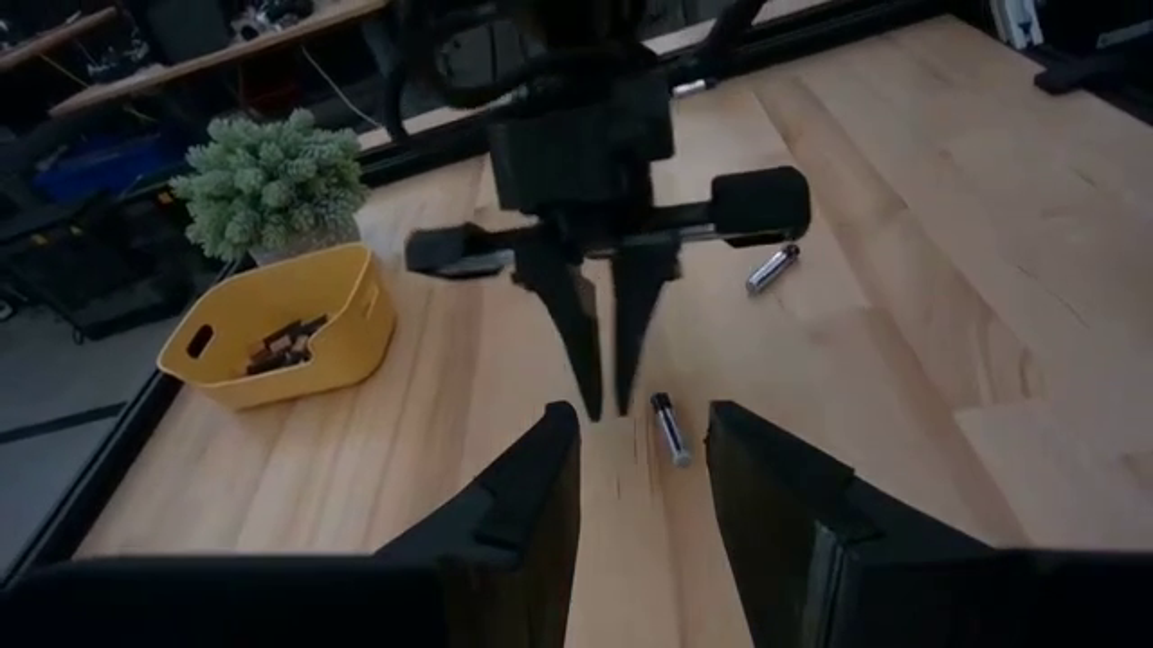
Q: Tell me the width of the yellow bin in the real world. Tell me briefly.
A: The yellow bin: about 16.3 centimeters.
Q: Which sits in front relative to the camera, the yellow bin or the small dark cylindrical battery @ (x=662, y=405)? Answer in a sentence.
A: The small dark cylindrical battery is closer to the camera.
